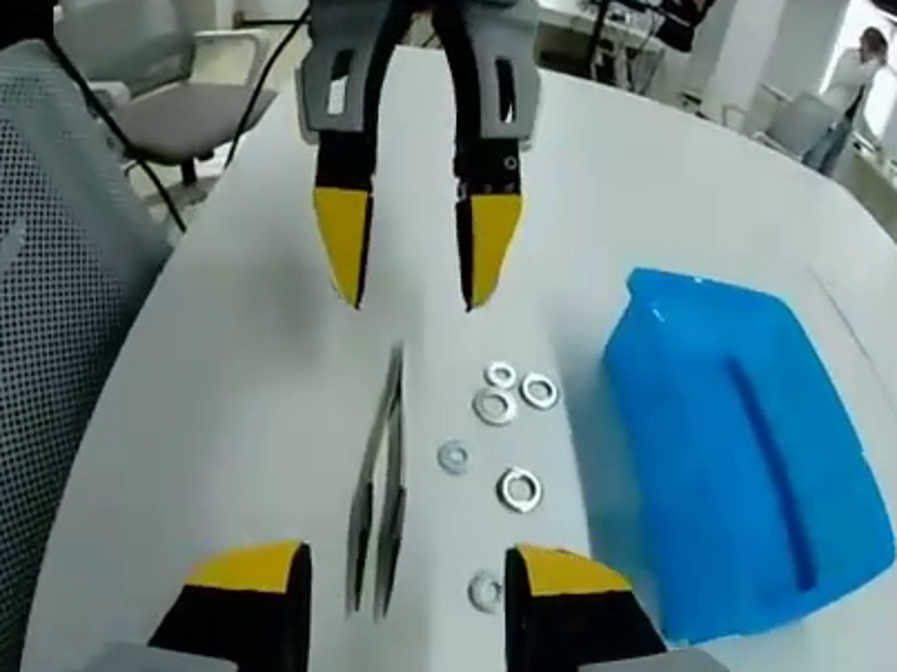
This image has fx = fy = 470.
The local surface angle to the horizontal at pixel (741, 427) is 2°.
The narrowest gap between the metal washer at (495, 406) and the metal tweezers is 32 mm.
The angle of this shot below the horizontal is 46°.
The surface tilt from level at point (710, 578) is 86°.
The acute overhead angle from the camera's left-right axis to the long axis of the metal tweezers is 87°.
